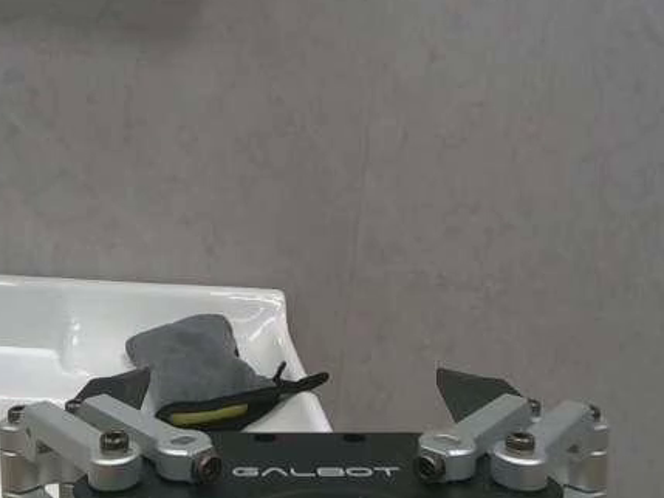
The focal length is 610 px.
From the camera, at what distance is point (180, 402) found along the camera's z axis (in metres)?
0.450

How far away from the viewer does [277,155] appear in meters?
0.623

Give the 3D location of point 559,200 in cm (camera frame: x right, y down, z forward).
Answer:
(25.5, -5.5, 71.3)

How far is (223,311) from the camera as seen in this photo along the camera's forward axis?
609 mm

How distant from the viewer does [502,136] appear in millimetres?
679

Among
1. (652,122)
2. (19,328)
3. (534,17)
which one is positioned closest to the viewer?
(19,328)

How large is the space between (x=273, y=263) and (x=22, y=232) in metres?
0.260

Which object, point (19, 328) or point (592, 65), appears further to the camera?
point (592, 65)

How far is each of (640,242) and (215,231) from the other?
50.0 centimetres

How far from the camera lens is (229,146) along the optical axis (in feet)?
1.994

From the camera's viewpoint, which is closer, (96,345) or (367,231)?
(96,345)

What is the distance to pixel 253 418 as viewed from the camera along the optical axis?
1.575 ft

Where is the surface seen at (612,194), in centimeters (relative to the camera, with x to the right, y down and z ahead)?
(31.9, -6.3, 72.7)

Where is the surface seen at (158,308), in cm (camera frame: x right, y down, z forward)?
(-17.6, 6.0, 59.3)

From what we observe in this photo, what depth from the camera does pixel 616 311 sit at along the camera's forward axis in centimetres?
76.6

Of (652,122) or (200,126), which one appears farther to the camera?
(652,122)

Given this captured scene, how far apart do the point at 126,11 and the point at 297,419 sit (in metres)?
0.406

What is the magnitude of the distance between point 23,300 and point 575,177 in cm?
60.8

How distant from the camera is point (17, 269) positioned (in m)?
0.580

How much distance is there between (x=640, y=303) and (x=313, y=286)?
0.406 m

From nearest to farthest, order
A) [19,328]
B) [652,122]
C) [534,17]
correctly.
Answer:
[19,328]
[534,17]
[652,122]

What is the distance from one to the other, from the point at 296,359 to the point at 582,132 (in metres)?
0.417

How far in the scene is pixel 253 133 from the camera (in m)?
0.611
